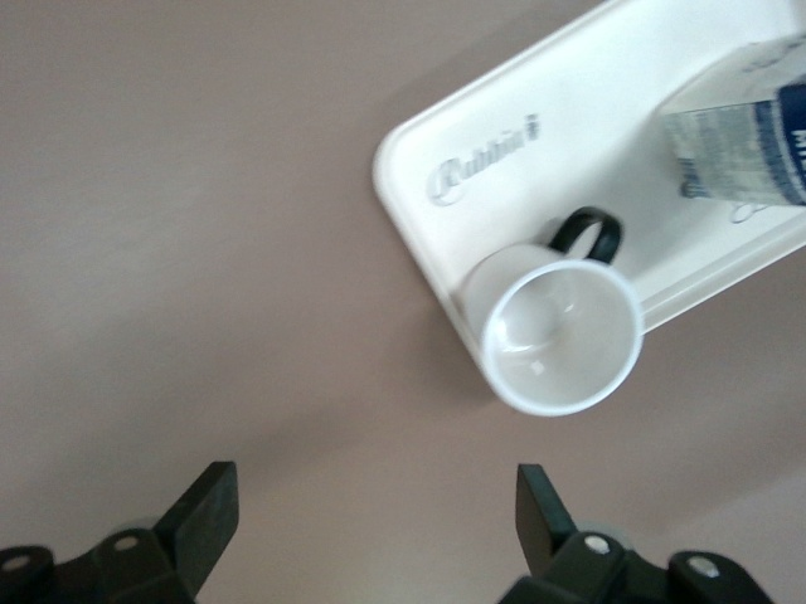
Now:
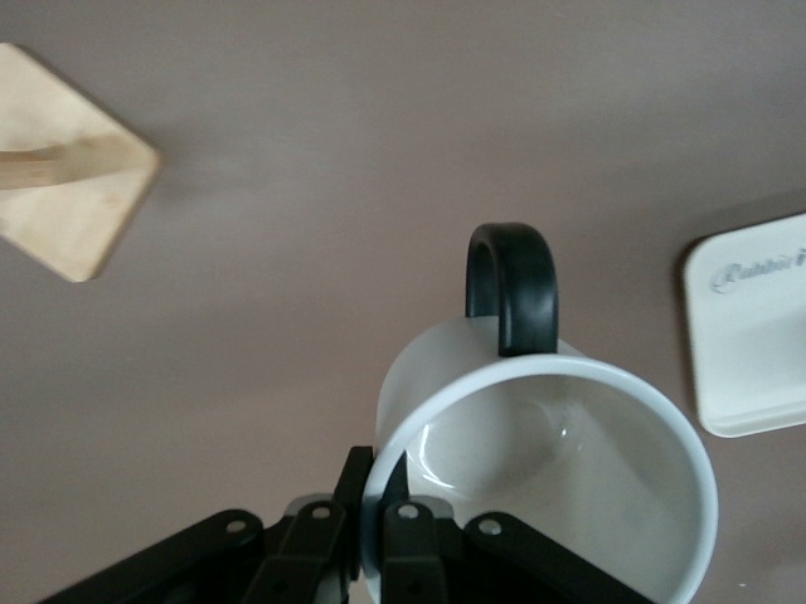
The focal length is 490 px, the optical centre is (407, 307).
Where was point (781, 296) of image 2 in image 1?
[530, 186]
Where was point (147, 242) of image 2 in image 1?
out of view
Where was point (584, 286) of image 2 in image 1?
[264, 247]
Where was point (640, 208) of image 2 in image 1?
[290, 119]
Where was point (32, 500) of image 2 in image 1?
out of view
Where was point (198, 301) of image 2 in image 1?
out of view
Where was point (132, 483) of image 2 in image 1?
out of view
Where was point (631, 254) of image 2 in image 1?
[307, 186]
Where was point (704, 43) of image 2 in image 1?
out of view
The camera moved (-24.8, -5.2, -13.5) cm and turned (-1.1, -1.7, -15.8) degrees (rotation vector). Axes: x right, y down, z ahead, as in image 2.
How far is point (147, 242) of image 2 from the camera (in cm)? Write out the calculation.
Match in image 1: out of view, so can't triangulate
Depth by eye ≈ 48.0 cm
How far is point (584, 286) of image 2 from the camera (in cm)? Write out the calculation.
Match in image 1: (264, 247)
Lens distortion: small
Corrected for the turn = (264, 247) rotated by (1.1, 1.7, 15.8) degrees = (302, 203)
Parallax in x = 302 − 584 = -282 px
Pixels from centre = 302 − 407 = -105 px
Depth = (focal length × move right − pixels from centre × move ahead) ÷ parallax = (490 × (-24.8) − (-105) × (-13.5)) ÷ (-282) = (-12152 − 1417.5) ÷ (-282) = -13569.5 ÷ (-282) = 48.1 cm
